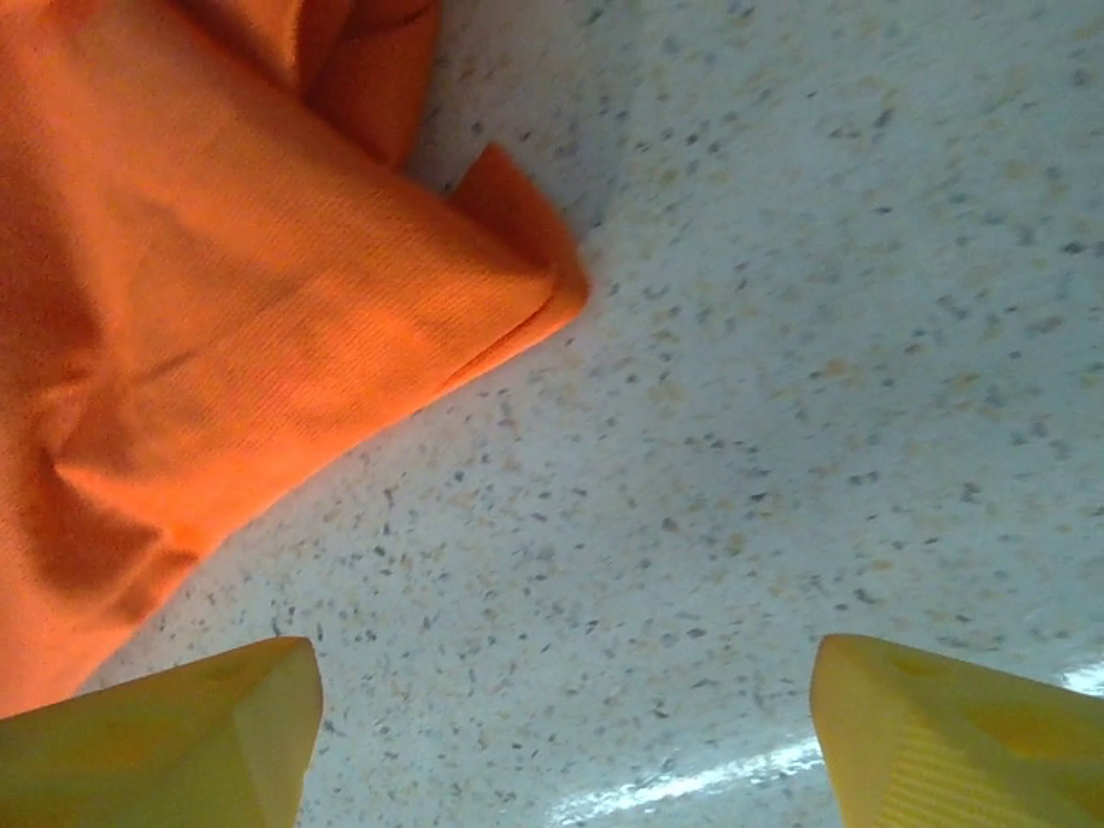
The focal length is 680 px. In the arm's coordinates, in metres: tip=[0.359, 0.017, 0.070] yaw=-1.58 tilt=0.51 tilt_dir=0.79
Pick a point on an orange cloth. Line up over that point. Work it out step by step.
Orange cloth: pixel (235, 297)
Where the gripper would land: (663, 552)
Gap right in the picture ≈ -0.072 m
Gap up in the picture ≈ 0.054 m
Picture right, in the arm's axes = (cos(yaw), sin(yaw)) = (cos(-1.58), sin(-1.58)) = (-0.009, -1.000)
Picture up, in the arm's axes = (-sin(yaw), cos(yaw)) = (1.000, -0.009)
Move = gap right × picture right + gap up × picture up = -0.072 × (-0.009, -1.000) + 0.054 × (1.000, -0.009) = (0.055, 0.072) m
Goal = tip + move = (0.359, 0.017) + (0.055, 0.072) = (0.414, 0.089) m
Distance to move = √(0.055² + 0.072²) = 0.091 m
Lined up before moving (within 0.02 m)? 0.091 ≥ 0.02, so no
